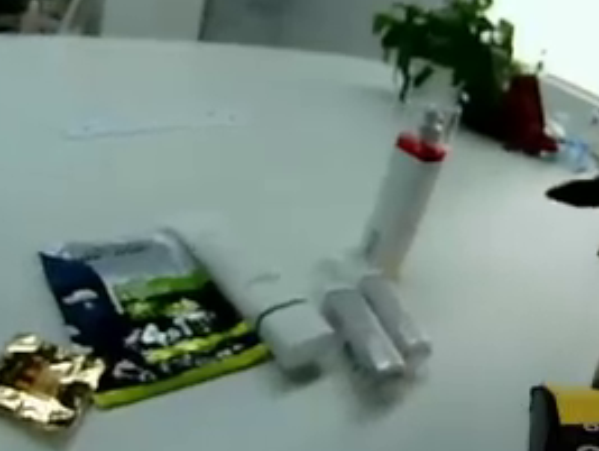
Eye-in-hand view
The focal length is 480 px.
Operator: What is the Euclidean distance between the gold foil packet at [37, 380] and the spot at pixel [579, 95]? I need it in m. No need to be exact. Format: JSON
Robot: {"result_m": 2.59}
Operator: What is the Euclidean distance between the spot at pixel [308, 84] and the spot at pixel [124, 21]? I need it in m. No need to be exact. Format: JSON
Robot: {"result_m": 2.12}
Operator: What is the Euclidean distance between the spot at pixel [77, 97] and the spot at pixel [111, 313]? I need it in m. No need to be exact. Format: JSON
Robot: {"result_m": 0.47}
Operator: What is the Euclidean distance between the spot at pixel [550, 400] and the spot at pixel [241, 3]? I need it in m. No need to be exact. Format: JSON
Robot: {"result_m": 3.88}
